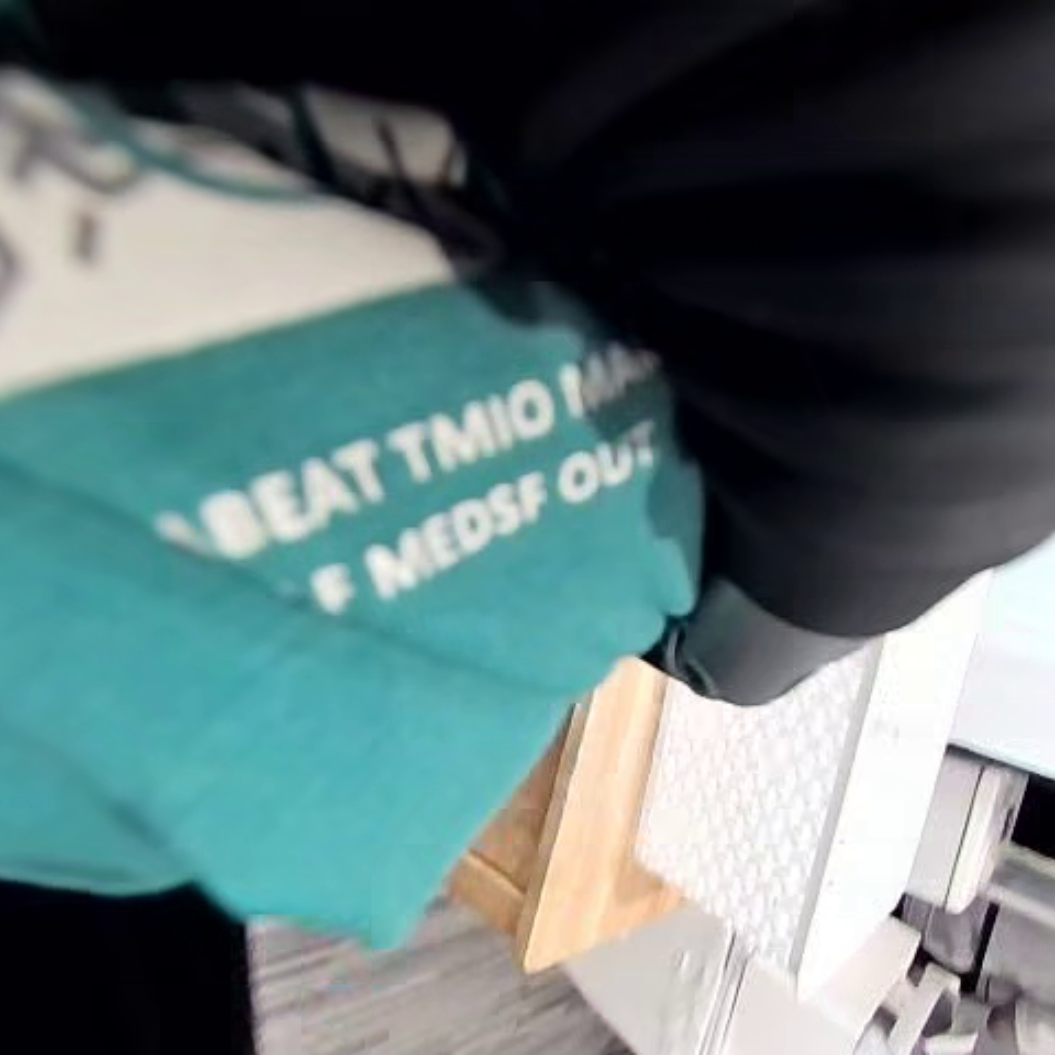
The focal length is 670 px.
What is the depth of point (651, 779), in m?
0.475
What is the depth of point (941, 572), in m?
0.063
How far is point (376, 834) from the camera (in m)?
0.068
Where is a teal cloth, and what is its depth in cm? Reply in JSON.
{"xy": [100, 686], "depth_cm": 4.9}
